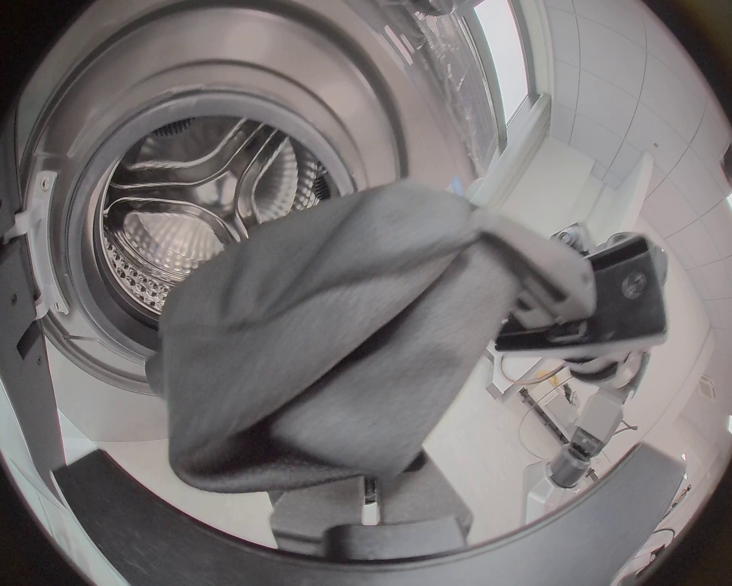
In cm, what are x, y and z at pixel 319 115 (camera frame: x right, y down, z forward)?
(-3.7, -14.2, 12.3)

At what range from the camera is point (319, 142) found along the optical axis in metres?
0.135

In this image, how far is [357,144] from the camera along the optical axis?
16.1cm

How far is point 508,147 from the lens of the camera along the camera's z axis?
1.369 metres

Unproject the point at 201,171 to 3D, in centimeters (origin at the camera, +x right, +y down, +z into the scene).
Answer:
(-30.4, -22.3, 26.2)

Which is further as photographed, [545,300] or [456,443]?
[456,443]

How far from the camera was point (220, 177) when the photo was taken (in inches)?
11.57

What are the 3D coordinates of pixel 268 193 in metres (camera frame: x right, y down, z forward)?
(-0.216, -0.219, 0.384)

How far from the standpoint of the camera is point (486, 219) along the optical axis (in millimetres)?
61

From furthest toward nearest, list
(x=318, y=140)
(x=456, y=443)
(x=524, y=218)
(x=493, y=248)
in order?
(x=524, y=218) → (x=456, y=443) → (x=318, y=140) → (x=493, y=248)

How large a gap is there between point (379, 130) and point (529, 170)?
2717 mm

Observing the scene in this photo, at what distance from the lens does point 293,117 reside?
11.0cm

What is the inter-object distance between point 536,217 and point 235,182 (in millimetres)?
2630

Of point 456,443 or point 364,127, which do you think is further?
point 456,443

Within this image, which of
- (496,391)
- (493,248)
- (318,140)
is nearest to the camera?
(493,248)

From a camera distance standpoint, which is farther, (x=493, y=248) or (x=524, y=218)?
(x=524, y=218)

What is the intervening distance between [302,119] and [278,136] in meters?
0.305

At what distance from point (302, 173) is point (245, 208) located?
0.508 ft

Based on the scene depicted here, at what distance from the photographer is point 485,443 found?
2.820ft

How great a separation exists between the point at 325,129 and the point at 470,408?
4.898 ft

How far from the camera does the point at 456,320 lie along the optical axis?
51mm

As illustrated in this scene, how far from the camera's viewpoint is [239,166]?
11.92 inches

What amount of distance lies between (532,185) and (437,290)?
9.065ft
